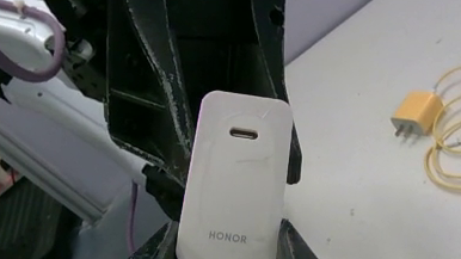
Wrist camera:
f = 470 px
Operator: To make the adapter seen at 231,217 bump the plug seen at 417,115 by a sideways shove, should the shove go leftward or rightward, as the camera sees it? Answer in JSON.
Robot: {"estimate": "rightward"}
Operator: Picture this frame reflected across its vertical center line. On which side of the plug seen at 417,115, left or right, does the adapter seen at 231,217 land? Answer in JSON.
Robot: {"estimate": "right"}
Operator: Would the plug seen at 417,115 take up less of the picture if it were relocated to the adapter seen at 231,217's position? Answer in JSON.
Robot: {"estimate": "no"}
